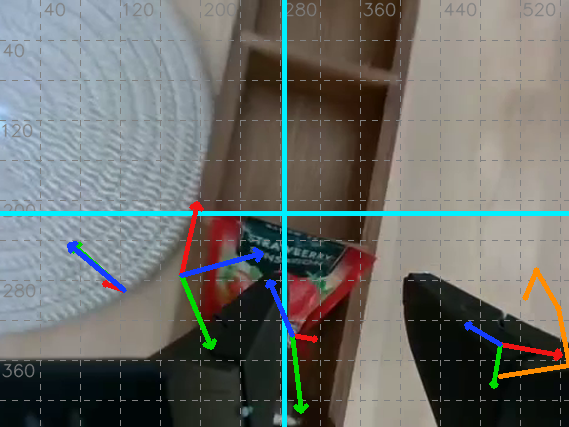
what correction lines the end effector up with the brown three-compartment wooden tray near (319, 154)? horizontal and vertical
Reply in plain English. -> For a straight-on approach to the brown three-compartment wooden tray near (319, 154), shift the end effector 5 mm to the left and 15 mm up.
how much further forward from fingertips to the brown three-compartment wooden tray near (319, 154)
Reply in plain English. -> The forward offset of the brown three-compartment wooden tray near (319, 154) from the gripper's fingertips along the approach axis is 102 mm.
